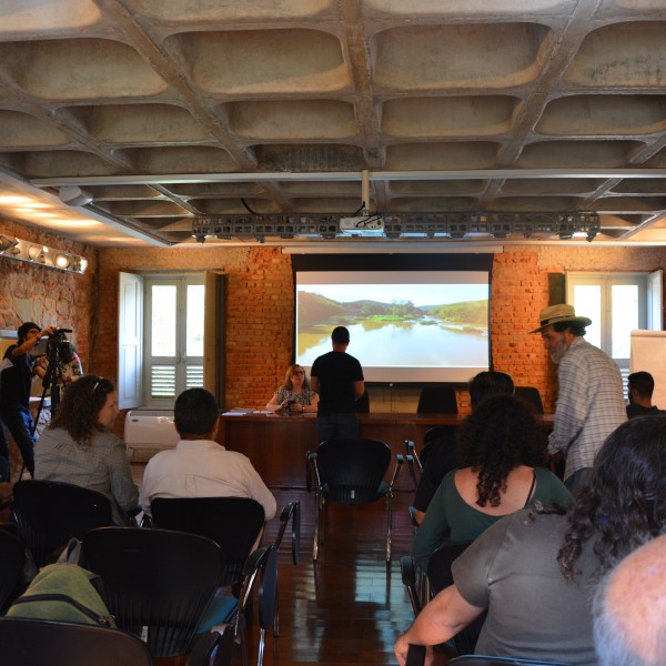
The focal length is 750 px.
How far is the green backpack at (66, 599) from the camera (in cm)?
152.3
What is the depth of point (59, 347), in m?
6.59
